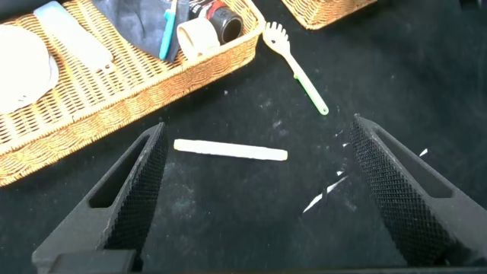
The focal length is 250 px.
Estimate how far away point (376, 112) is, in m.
0.40
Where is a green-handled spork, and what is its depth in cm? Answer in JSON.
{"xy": [275, 35], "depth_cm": 41.0}
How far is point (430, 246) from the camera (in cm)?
7.1
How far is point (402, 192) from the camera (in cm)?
8.3
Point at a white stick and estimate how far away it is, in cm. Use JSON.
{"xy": [192, 145], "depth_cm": 32.6}
